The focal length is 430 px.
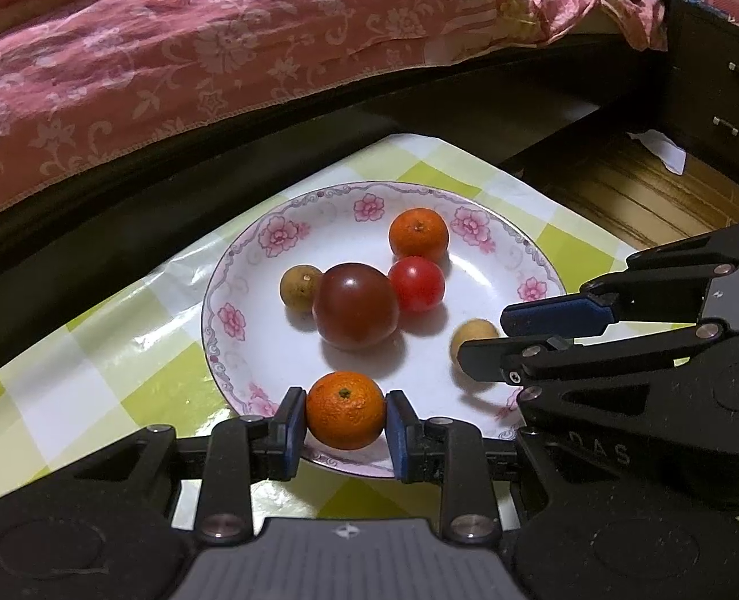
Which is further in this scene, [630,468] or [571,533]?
[630,468]

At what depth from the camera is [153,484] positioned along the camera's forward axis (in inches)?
2.76

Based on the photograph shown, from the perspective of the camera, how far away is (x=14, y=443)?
15.9 cm

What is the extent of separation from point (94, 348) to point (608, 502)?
9.61 inches

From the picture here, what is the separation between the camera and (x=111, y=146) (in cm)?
20.2

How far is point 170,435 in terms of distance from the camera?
9.0cm

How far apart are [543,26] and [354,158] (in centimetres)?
34.6

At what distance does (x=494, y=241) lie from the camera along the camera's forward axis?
24.2 cm

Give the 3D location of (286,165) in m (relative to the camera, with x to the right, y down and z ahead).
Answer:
(-0.059, -0.098, 0.294)

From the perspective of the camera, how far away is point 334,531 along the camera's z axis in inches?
2.36

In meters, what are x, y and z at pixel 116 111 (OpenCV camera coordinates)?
(-0.143, -0.109, 0.194)

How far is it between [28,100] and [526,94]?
1.773 ft

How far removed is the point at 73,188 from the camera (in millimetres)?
201

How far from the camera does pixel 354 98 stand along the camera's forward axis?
31.4 cm

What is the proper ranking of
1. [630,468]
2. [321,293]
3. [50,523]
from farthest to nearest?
[321,293] > [630,468] > [50,523]

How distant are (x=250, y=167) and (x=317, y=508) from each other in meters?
0.218

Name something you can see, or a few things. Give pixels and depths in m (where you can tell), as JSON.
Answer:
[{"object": "small orange", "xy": [345, 409], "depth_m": 0.137}, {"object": "pink floral cover", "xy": [172, 51], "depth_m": 0.201}, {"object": "dark tomato", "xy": [356, 306], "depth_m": 0.189}, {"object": "white floral plate", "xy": [481, 269], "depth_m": 0.245}, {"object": "red tomato", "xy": [418, 285], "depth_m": 0.211}, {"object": "dark nightstand", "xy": [727, 97]}]

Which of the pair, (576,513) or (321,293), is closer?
(576,513)
